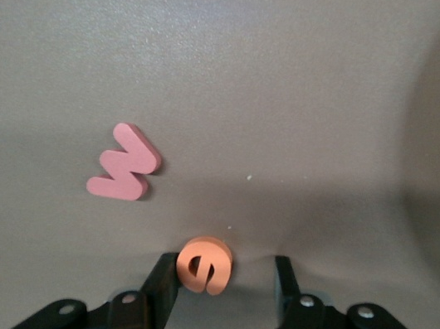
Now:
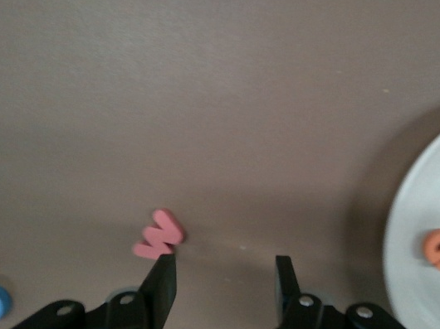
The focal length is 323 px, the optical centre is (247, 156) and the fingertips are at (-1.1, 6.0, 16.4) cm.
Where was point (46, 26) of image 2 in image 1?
out of view
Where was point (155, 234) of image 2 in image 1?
[118, 161]
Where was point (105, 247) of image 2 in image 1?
[48, 185]
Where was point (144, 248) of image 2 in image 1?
[103, 182]
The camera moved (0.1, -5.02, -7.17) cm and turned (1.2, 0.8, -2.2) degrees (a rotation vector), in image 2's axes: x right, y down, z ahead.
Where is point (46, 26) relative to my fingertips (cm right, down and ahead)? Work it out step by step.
Same point in image 1: out of view, so can't triangulate
Depth ≈ 21.1 cm
Right of the camera ≈ -13.4 cm
Down from the camera ≈ -8.6 cm
From the fingertips = (right, down, depth) - fingertips = (-13.4, -8.6, 21.1) - (-1.1, 6.0, 16.4) = (-12.3, -14.6, 4.7) cm
Between the fingers? no
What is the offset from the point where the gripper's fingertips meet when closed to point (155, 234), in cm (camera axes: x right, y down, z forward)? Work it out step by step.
Same point in image 1: (118, 161)
Lens distortion: small
Without the rotation = (118, 161) rotated by (-1.2, -0.8, 2.2) degrees = (112, 163)
Disparity in y = 163 - 234 = -71 px
Pixels from centre = 163 - 156 = 7 px
Depth = (focal length × move down - pixels from centre × move ahead) / disparity = (323 × (-5.02) - 7 × (-7.17)) / (-71) = (-1621.46 - (-50.19)) / (-71) = -1571.27 / (-71) = 22.1 cm
Right of the camera = (x - centre x) × depth / focal length = (155 - 247) × 22.1 / 323 = -6.3 cm
Down from the camera = (y - centre y) × depth / focal length = (234 - 156) × 22.1 / 323 = 5.3 cm
From the fingertips = (right, down, depth) - fingertips = (-6.3, 5.3, 22.1) - (-1.1, 6.0, 16.4) = (-5.2, -0.7, 5.7) cm
Between the fingers? no
